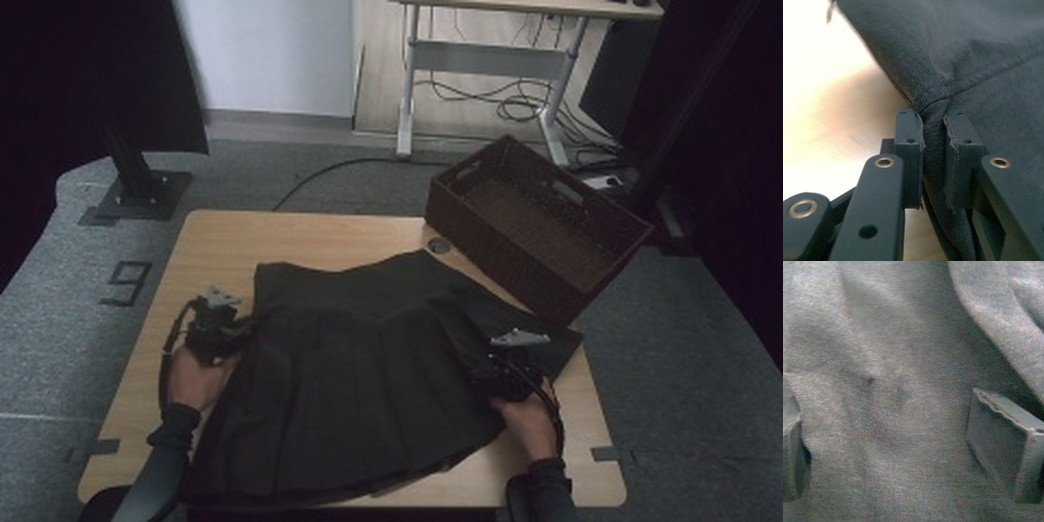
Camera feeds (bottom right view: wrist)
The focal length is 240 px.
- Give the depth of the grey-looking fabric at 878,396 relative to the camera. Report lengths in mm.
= 105
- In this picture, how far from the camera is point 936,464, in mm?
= 103
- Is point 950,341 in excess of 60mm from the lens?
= yes
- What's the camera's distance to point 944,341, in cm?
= 13.4
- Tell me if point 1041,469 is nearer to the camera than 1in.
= no
